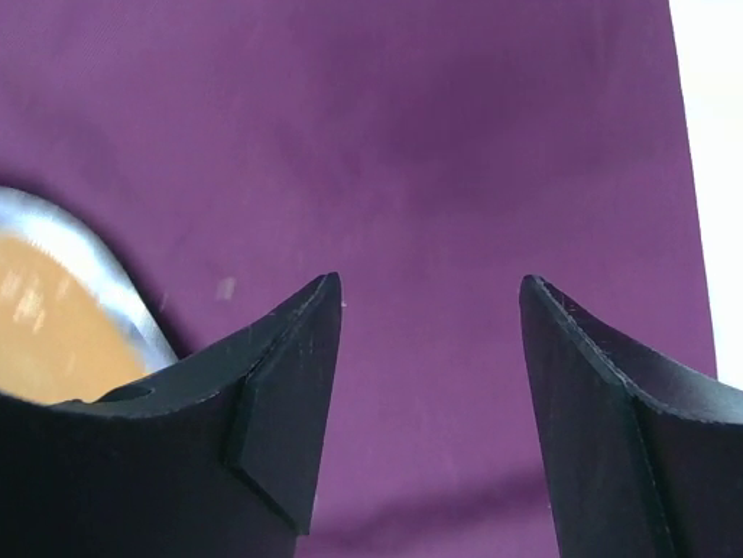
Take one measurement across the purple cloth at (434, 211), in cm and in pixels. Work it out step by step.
Physical size ≈ 19.9 cm
Edges: (72, 211), (696, 211)
Apparent size = 696 − 72 = 624 px
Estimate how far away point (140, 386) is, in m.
0.076
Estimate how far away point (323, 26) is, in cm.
15.3
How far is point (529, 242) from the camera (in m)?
0.185
